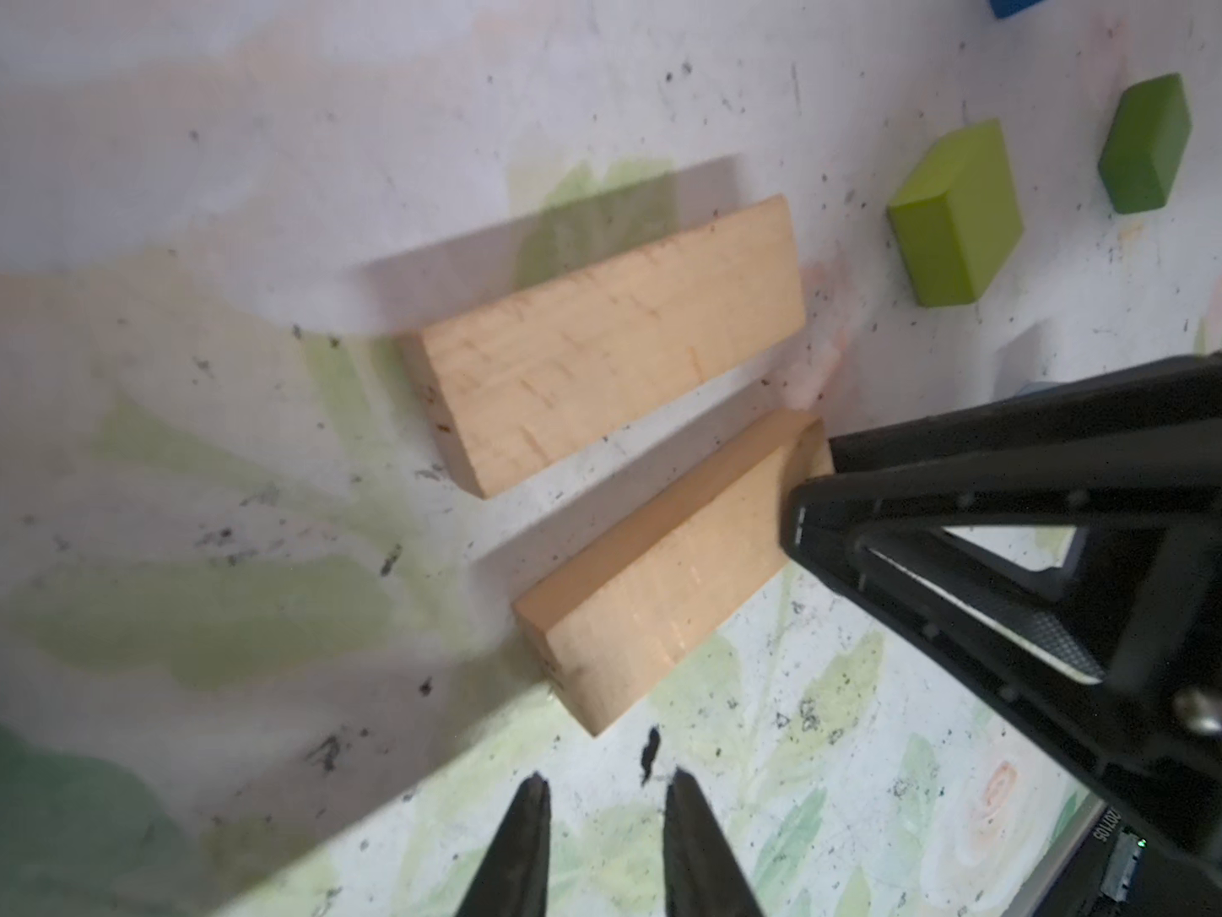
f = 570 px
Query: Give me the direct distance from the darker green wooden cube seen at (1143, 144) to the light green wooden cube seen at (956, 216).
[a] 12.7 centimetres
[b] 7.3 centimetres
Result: a
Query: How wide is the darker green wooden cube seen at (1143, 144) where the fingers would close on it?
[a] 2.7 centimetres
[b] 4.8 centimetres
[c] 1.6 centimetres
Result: a
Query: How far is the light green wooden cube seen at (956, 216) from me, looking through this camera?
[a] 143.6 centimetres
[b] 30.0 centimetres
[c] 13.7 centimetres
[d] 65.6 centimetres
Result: c
